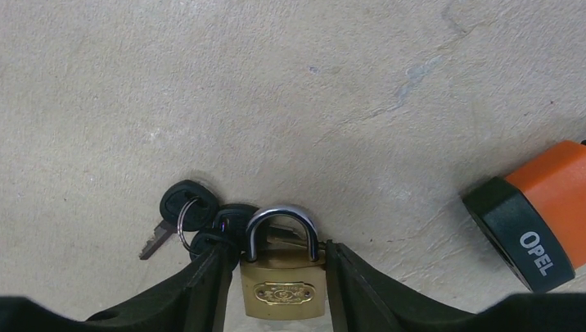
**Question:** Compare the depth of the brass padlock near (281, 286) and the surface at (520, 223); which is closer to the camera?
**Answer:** The surface at (520, 223)

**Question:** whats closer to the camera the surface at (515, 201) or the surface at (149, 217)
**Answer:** The surface at (515, 201)

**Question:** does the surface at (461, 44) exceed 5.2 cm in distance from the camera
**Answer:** Yes

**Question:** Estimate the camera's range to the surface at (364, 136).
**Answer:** 13.8 cm

